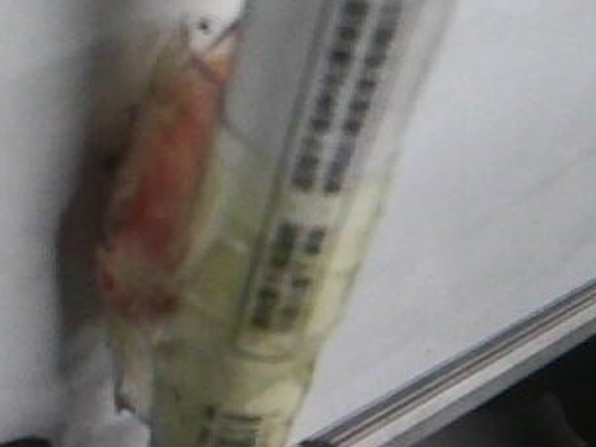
### Guess how far the surface at (285, 120) is from the lens. Answer in cm. Roughly is fine. Tell me briefly.
It's 7 cm away.

### Guess how far the surface at (60, 295) is from the lens. Answer in cm. Roughly is fine. Tell me briefly.
It's 10 cm away.

### Guess how far the surface at (372, 440) is from the lens. Answer in cm. Roughly is fine. Tell me briefly.
It's 20 cm away.

### Guess how far the surface at (80, 436) is from the lens. Answer in cm. Roughly is fine. Tell me briefly.
It's 13 cm away.

